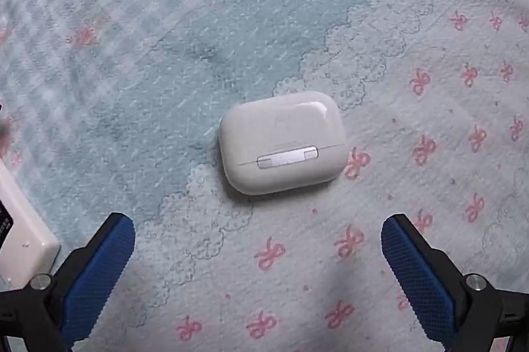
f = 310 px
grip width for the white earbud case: 57 mm
